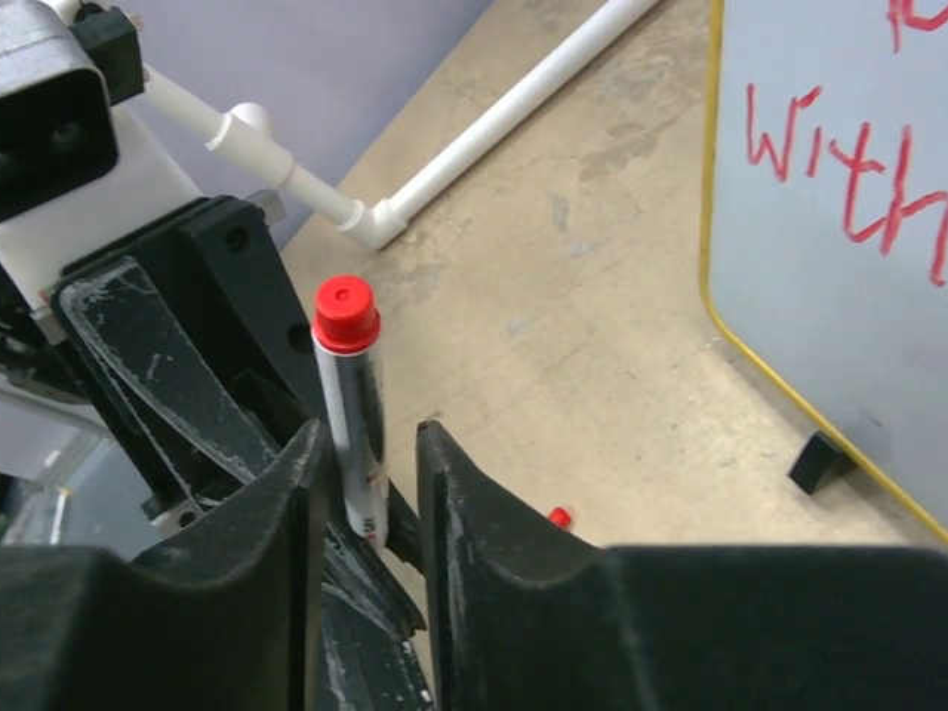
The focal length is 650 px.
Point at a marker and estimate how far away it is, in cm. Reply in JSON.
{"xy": [348, 322], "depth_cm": 9.9}
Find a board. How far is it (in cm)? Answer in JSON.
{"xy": [850, 147], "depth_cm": 20.6}
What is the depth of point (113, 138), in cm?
17.1
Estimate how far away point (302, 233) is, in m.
0.726
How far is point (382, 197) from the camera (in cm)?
64.2
